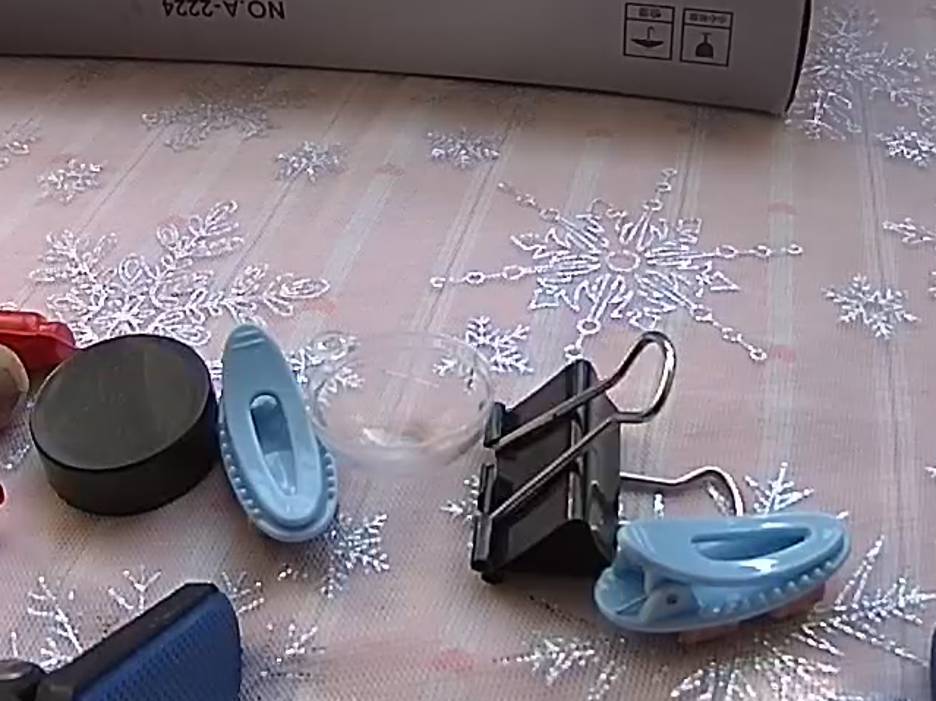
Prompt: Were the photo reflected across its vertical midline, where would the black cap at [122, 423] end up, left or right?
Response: Right.

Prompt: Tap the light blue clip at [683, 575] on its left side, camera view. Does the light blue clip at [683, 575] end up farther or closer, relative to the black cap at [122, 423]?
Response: Farther.

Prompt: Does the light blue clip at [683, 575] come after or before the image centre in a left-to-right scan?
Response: After.

